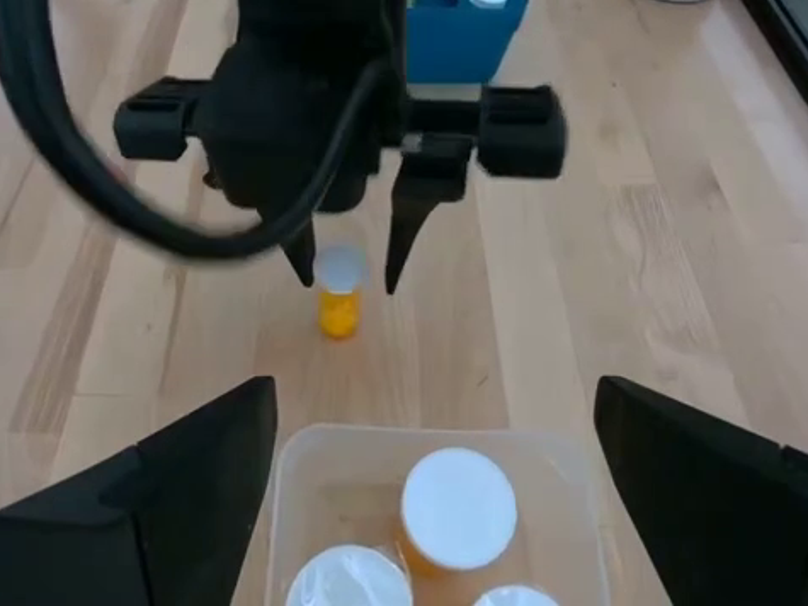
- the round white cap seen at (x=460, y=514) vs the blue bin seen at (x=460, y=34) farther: The blue bin
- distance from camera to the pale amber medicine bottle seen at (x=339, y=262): 27.2 centimetres
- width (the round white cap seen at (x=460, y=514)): 4.4 centimetres
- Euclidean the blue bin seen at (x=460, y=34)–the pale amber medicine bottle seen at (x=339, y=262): 23.3 centimetres
